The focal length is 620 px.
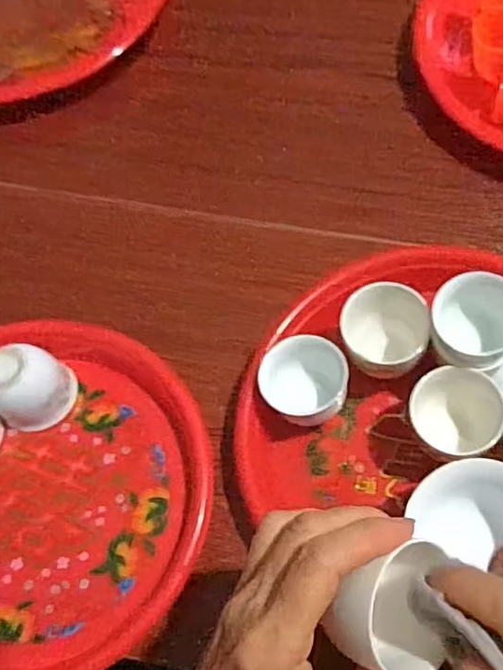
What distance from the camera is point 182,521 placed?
396mm

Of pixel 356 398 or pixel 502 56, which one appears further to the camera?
pixel 502 56

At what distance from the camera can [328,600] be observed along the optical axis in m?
0.213

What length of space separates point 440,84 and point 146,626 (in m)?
0.443

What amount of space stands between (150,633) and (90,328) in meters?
0.210

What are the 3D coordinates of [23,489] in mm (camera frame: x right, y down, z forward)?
(-148, 108, 430)

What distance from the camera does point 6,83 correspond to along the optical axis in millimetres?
609

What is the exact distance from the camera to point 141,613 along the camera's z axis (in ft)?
1.211

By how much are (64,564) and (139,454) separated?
0.083 meters

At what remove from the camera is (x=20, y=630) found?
0.387 meters

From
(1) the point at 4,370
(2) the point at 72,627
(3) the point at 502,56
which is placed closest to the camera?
(2) the point at 72,627

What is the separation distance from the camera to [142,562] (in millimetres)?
390

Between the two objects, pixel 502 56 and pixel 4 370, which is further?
pixel 502 56

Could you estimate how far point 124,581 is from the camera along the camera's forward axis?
38.6cm

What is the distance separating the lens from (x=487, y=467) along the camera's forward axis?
12.93 inches

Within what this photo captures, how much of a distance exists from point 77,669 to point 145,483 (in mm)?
118

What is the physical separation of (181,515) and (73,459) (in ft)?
0.286

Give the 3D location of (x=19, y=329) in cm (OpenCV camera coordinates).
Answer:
(-15.8, 0.4, 47.6)

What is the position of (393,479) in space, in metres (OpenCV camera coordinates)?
(0.093, 0.096, 0.385)

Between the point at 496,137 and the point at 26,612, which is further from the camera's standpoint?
the point at 496,137

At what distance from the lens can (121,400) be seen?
1.474 feet

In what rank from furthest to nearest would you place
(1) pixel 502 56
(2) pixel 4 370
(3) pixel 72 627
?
(1) pixel 502 56, (2) pixel 4 370, (3) pixel 72 627

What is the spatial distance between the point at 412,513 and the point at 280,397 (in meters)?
0.113
